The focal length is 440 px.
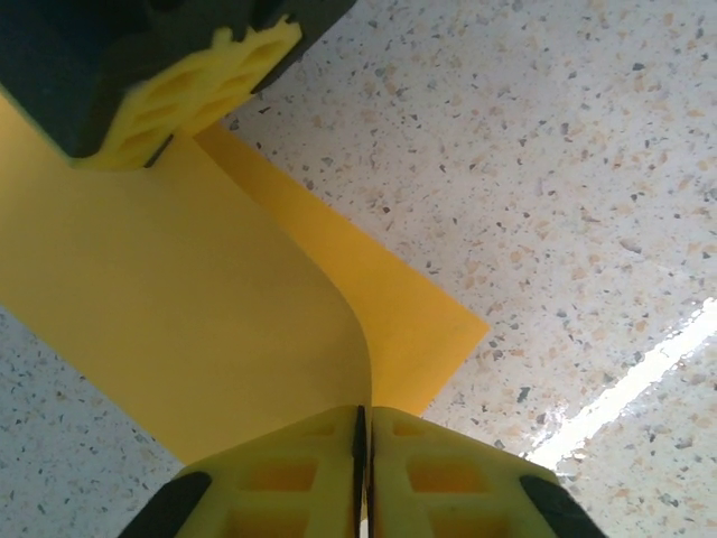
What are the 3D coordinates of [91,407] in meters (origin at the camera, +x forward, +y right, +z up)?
(0.166, -0.103, -0.053)

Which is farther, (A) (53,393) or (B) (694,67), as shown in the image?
(A) (53,393)

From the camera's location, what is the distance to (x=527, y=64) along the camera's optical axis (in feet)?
0.43

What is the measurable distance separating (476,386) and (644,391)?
4.9cm

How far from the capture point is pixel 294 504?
0.185 ft

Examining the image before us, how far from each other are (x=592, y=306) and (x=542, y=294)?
0.048ft

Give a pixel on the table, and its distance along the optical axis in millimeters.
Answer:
(560, 168), 131 millimeters

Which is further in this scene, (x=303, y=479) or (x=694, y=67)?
(x=694, y=67)

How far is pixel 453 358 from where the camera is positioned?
140 mm

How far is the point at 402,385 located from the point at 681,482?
8.6cm

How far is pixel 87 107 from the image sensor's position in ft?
0.20

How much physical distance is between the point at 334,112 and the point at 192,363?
3.87 inches

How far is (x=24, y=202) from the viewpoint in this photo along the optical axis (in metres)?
0.15

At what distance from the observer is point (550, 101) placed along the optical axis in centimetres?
13.1

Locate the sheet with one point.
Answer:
(169, 315)

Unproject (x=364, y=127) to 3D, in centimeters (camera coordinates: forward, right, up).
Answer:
(14.2, 0.2, 4.6)

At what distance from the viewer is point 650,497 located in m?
0.13

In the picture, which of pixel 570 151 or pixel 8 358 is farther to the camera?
pixel 8 358

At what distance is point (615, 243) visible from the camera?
12.9 centimetres
